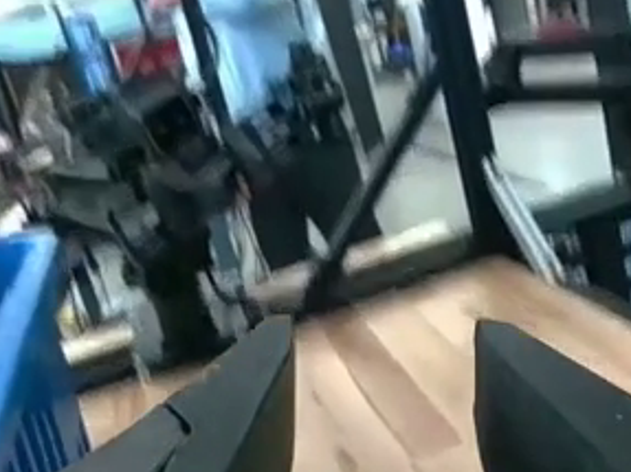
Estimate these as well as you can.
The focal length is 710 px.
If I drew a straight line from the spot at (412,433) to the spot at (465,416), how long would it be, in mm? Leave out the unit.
42
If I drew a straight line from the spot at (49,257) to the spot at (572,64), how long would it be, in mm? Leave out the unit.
634
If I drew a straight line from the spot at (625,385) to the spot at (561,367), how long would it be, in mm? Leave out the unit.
475
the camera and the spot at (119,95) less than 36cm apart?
no
